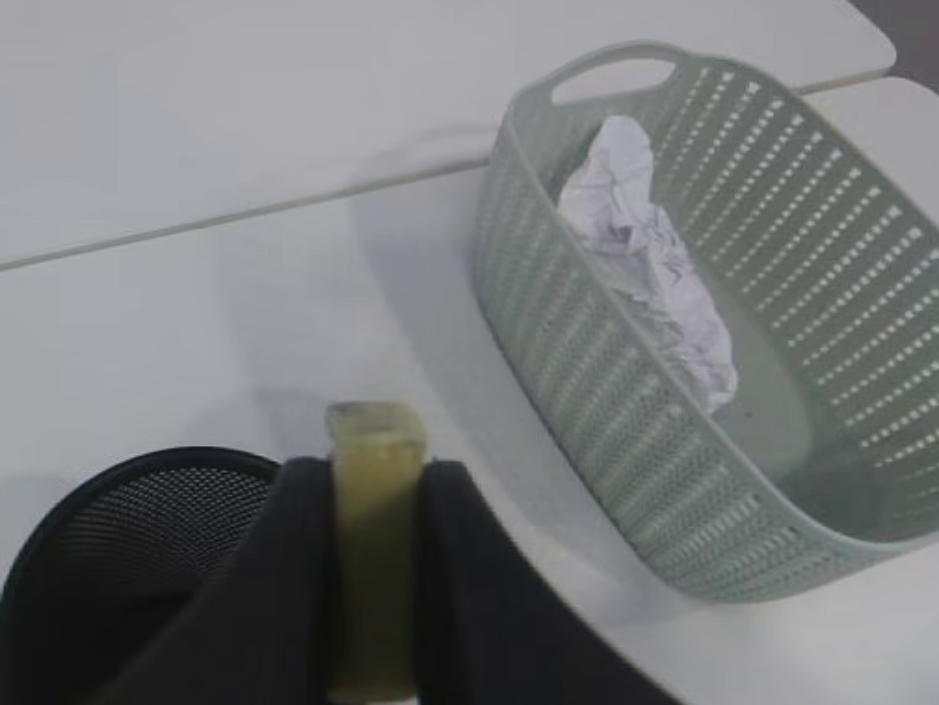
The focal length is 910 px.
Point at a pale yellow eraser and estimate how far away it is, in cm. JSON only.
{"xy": [374, 579], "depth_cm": 11.0}
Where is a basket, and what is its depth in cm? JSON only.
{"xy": [636, 430], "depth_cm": 30.8}
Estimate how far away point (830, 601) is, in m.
0.354
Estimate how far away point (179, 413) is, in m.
0.344
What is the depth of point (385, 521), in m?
0.110
